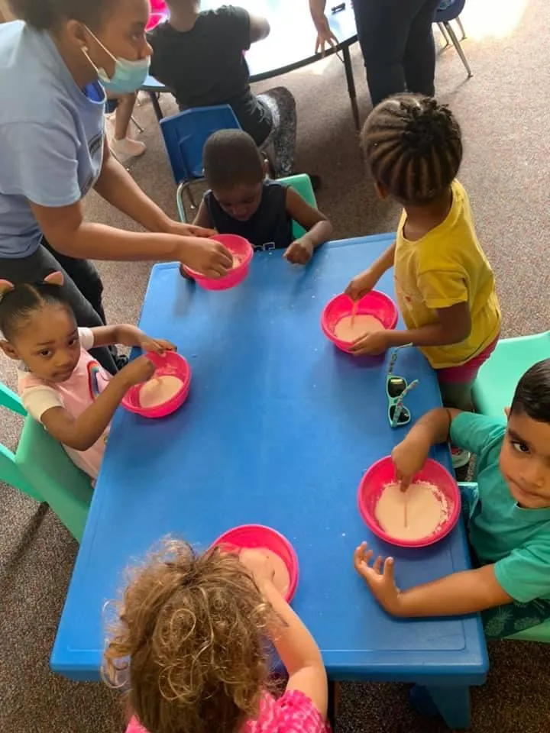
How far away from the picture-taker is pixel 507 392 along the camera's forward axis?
4.70 ft

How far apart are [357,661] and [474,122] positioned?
100 inches

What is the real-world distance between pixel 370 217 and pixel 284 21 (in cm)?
99

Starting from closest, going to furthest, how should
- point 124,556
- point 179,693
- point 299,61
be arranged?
point 179,693 < point 124,556 < point 299,61

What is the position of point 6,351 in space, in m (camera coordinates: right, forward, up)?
(-0.60, 1.37, 0.03)

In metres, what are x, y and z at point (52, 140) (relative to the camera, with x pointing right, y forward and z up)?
(-0.43, 1.18, 0.43)

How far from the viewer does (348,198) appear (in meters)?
2.68

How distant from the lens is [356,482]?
1.09m

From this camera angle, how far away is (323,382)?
125 centimetres

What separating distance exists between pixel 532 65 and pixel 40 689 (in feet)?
10.7

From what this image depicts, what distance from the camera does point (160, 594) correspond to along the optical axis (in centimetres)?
68

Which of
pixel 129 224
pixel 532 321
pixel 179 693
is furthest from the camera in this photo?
pixel 129 224

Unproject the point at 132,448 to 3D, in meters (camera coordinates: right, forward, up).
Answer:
(-0.29, 1.24, -0.17)

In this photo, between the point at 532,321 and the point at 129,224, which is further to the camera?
the point at 129,224

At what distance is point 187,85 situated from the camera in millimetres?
2256

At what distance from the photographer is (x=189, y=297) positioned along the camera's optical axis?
5.02 feet

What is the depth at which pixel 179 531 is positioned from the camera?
1093 millimetres

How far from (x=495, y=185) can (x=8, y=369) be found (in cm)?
212

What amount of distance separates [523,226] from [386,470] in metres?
1.63

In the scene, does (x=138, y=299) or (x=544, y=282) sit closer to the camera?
(x=544, y=282)

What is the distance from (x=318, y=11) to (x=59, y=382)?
1789 mm

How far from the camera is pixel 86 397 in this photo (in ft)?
4.86

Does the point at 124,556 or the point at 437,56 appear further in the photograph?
the point at 437,56
